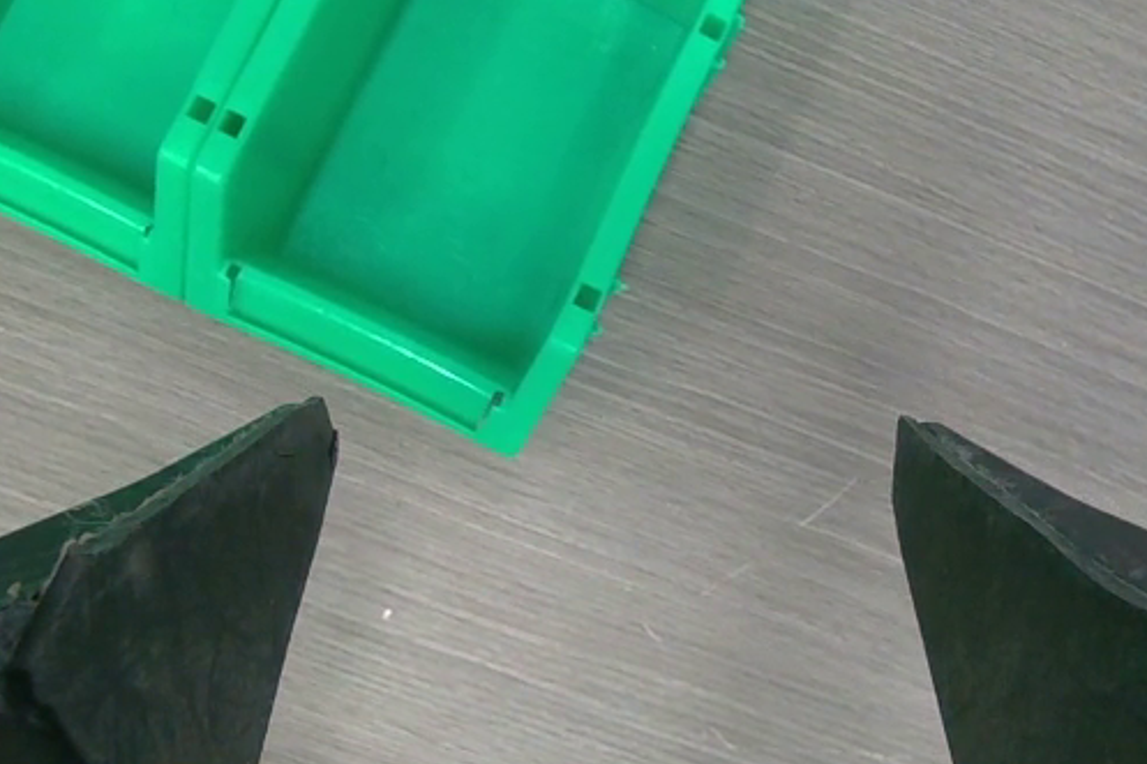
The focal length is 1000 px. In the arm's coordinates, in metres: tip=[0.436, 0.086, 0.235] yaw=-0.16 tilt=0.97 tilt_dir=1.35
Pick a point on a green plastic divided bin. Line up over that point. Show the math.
Green plastic divided bin: pixel (501, 28)
Spot straight below the gripper: (562, 417)
Offset right in the picture ≈ -0.024 m
Offset up in the picture ≈ 0.143 m
Picture right, in the arm's axes = (cos(yaw), sin(yaw)) = (cos(-0.16), sin(-0.16)) = (0.987, -0.159)
Picture up, in the arm's axes = (-sin(yaw), cos(yaw)) = (0.159, 0.987)
Move = offset right × picture right + offset up × picture up = -0.024 × (0.987, -0.159) + 0.143 × (0.159, 0.987) = (-0.001, 0.145) m
Target = tip + move = (0.436, 0.086) + (-0.001, 0.145) = (0.435, 0.231) m
Distance to move = √((-0.001)² + 0.145²) = 0.145 m
Lined up before the move (within 0.02 m)? 0.145 ≥ 0.02, so no
